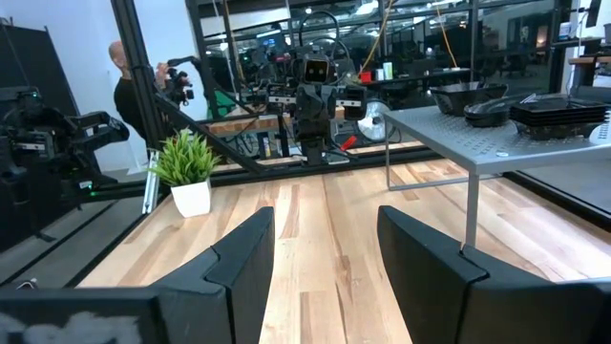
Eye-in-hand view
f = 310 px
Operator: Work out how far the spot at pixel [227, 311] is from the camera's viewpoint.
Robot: Approx. 5.7 centimeters
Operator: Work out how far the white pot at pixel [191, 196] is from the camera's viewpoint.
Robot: Approx. 59.4 centimeters
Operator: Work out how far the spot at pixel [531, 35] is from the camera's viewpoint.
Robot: Approx. 385.6 centimeters
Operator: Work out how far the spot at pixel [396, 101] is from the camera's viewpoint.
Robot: Approx. 455.0 centimeters
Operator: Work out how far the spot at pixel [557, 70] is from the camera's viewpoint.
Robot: Approx. 372.2 centimeters
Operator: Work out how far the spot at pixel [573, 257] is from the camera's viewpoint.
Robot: Approx. 36.0 centimeters
